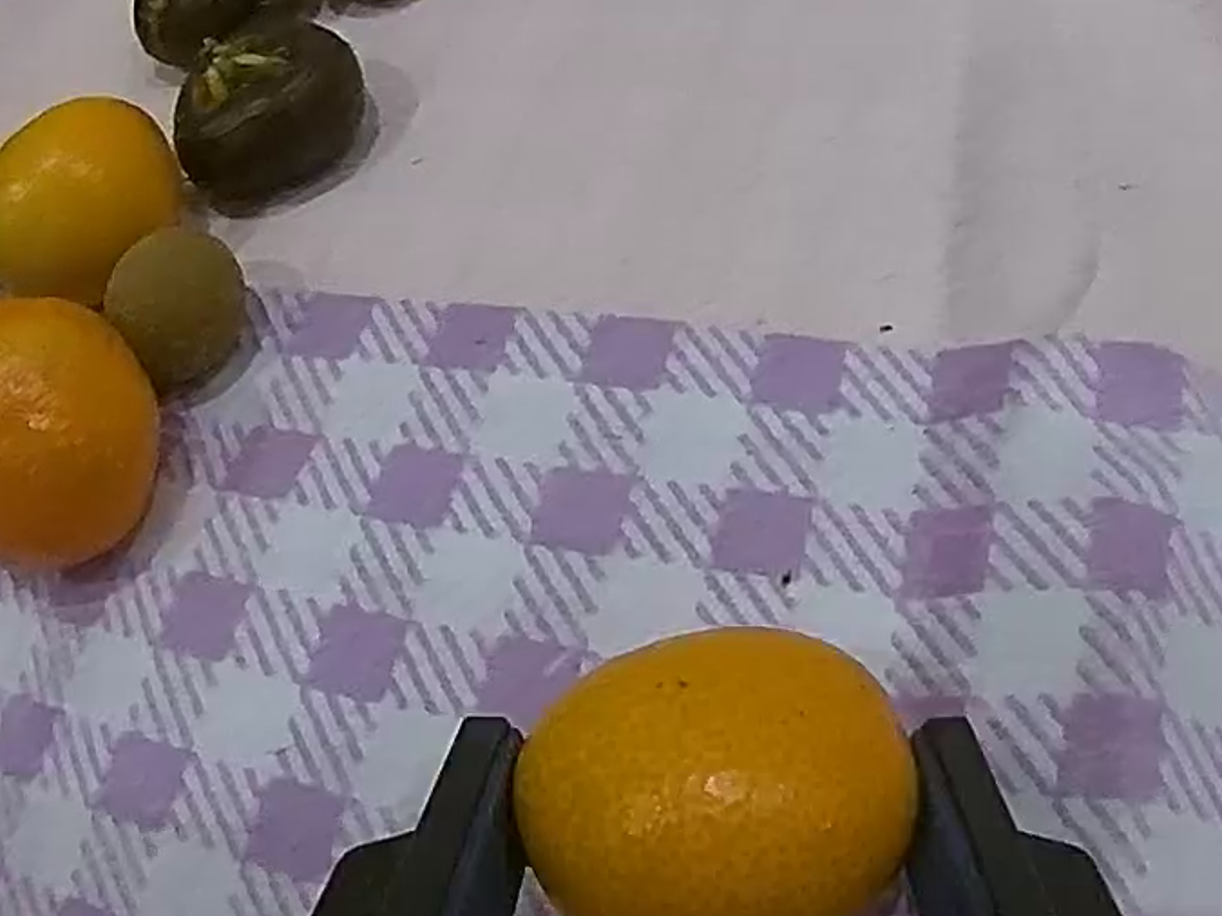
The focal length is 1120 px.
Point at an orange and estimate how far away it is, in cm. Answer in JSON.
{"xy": [716, 799], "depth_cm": 9.7}
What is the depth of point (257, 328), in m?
0.176
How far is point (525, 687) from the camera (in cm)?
14.4
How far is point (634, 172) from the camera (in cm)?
18.4
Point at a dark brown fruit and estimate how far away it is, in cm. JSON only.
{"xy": [272, 104], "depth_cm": 17.6}
